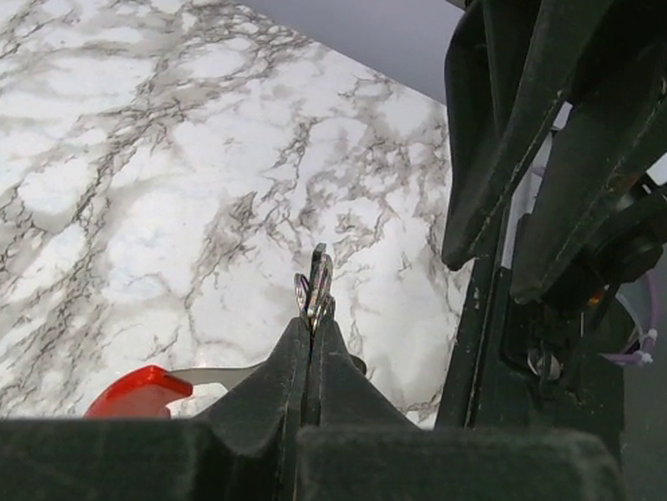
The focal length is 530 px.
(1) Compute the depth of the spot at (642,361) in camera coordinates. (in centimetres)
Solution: ~46.6 centimetres.
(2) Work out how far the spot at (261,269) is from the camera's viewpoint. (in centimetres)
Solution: ~41.1 centimetres.
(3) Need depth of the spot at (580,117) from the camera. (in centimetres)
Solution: ~16.3 centimetres.
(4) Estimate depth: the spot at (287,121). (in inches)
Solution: ~21.4 inches.
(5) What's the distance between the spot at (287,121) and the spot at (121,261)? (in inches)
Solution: ~9.5 inches.
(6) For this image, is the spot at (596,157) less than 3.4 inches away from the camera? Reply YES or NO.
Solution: NO.
